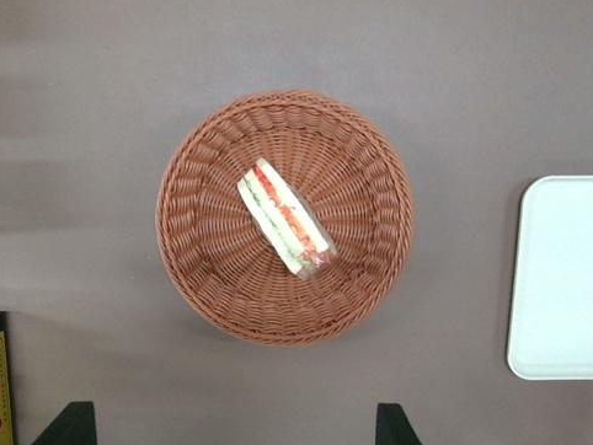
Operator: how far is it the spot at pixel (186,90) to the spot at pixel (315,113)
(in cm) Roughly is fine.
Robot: 16
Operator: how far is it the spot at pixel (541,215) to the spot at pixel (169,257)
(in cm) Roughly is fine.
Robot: 46
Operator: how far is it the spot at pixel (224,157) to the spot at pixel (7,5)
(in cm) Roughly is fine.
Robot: 31
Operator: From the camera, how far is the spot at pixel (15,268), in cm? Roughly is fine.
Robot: 60
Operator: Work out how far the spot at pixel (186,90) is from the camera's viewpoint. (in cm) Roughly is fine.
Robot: 58
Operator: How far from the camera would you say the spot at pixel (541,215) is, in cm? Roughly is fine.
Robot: 61
